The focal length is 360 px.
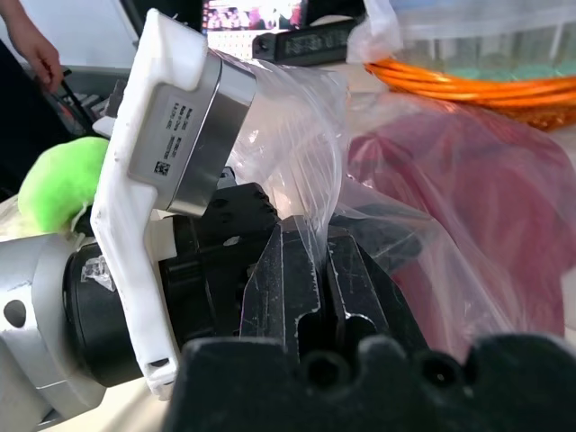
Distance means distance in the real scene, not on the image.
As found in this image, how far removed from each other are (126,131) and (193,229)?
5.0 cm

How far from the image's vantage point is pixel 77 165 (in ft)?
1.097

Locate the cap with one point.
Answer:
[467,189]

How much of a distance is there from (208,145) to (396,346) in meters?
0.062

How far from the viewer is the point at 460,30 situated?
30.4 cm

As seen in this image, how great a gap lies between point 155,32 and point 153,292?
0.057 meters

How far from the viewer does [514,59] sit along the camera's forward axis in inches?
12.41

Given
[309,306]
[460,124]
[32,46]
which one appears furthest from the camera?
[32,46]

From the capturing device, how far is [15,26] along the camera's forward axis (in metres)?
0.734

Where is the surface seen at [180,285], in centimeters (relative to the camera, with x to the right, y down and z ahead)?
(-3.2, 2.1, 10.9)

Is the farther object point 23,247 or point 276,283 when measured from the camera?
point 23,247

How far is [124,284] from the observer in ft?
0.264

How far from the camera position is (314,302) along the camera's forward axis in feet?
0.216

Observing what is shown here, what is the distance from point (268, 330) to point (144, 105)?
5.4 cm

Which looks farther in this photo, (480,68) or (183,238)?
(480,68)

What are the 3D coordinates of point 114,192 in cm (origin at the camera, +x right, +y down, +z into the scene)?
(-3.9, -0.6, 8.2)

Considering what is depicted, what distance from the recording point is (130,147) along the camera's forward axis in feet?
0.263

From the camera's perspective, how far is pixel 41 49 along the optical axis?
770 mm
